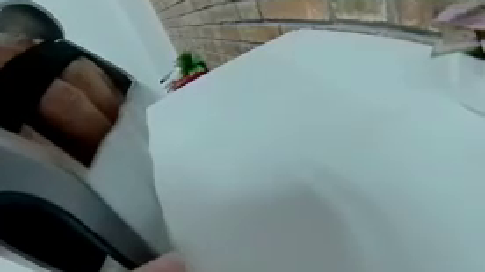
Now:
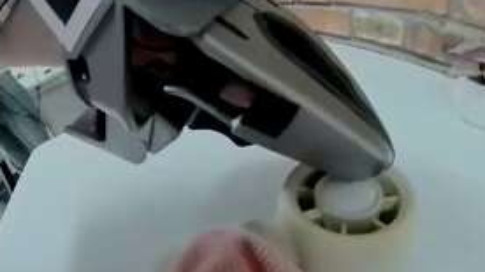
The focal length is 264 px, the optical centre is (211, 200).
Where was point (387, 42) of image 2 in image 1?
[372, 20]
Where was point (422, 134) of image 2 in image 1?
[410, 135]
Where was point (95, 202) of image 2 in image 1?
hidden
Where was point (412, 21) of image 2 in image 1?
out of view
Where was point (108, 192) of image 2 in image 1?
hidden
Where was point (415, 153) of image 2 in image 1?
[398, 166]
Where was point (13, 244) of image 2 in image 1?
out of view
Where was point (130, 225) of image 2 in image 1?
out of view
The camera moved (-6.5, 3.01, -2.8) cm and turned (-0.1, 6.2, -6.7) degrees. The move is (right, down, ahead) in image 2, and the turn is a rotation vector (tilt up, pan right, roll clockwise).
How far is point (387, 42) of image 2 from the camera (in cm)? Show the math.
Same point in image 1: (372, 20)
Lens distortion: too large to triangulate
Estimated depth ≈ 33.1 cm
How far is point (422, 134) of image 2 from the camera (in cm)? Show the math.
Same point in image 1: (410, 135)
Lens distortion: too large to triangulate
Estimated depth ≈ 19.7 cm
